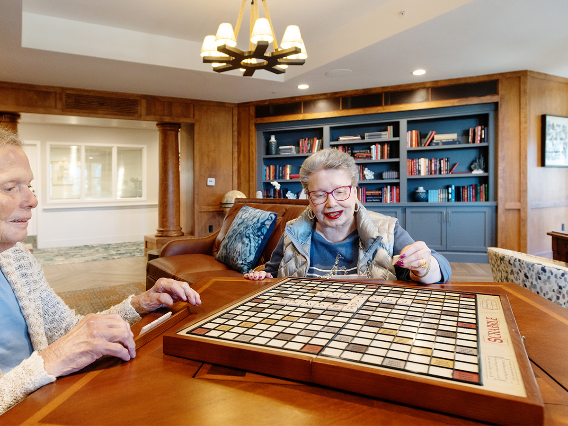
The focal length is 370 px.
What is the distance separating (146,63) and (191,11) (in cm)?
99

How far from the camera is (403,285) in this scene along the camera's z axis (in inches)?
46.4

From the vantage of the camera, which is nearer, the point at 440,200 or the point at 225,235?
the point at 225,235

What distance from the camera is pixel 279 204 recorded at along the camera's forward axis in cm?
306

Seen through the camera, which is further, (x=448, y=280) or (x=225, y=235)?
(x=225, y=235)

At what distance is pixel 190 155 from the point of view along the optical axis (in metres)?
6.74

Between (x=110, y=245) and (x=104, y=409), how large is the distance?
8.12m

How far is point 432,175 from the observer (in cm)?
564

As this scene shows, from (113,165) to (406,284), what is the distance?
819 centimetres

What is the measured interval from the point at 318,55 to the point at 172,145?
9.81 ft

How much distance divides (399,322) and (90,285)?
4.52 m

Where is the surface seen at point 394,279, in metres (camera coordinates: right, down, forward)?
(0.46, 0.27, 1.52)

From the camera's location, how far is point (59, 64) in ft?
15.0

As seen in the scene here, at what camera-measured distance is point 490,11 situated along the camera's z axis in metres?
3.33

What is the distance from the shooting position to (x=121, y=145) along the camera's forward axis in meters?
8.20

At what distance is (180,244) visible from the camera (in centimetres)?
331

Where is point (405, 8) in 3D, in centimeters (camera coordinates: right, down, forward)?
(120, -202, 367)

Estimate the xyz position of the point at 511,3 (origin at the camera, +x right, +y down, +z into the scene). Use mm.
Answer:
(1970, -1809, 3187)

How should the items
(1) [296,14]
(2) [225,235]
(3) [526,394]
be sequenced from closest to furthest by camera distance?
(3) [526,394], (2) [225,235], (1) [296,14]

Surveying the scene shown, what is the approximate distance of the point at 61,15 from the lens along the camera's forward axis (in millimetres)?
4123

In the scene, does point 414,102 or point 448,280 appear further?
point 414,102

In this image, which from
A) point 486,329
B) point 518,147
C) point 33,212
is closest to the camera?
point 486,329

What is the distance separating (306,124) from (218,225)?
7.86 ft
